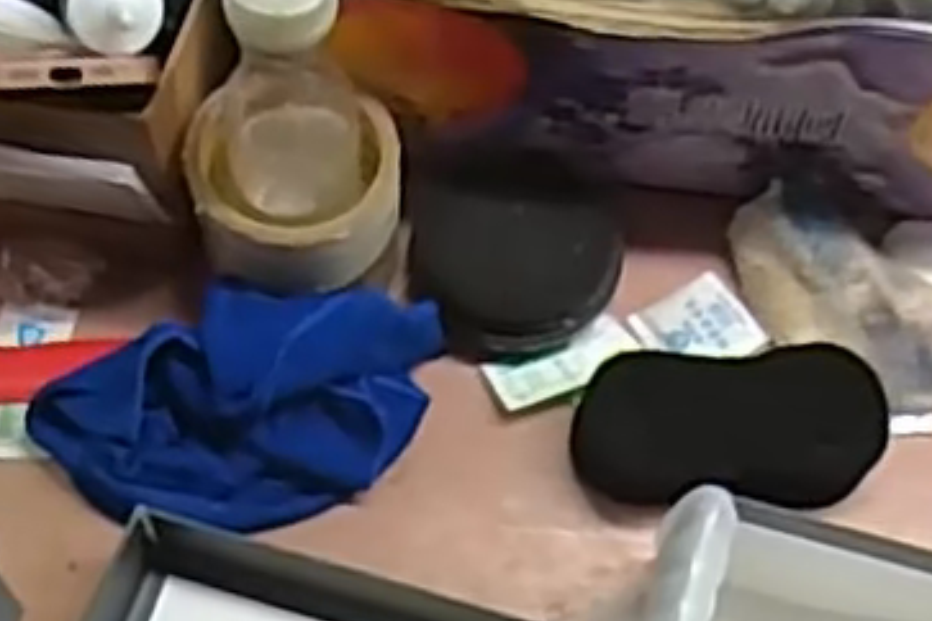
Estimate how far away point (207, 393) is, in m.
0.645
